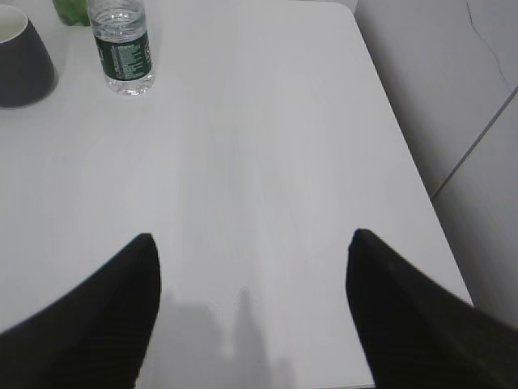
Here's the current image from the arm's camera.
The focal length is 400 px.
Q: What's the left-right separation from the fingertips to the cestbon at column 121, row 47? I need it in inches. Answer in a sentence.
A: The off-center distance of the cestbon at column 121, row 47 from the gripper centerline is 5.3 inches to the left.
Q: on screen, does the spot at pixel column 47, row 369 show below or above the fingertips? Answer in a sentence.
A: In the picture, the spot at pixel column 47, row 369 is below the fingertips.
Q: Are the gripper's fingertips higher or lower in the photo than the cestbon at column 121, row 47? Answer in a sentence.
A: The gripper's fingertips are lower in the photo.
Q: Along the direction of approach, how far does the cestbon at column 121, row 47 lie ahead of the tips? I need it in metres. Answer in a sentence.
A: Counting only the direction the gripper points, the cestbon at column 121, row 47 is ahead of the jaw tips by 0.340 metres.
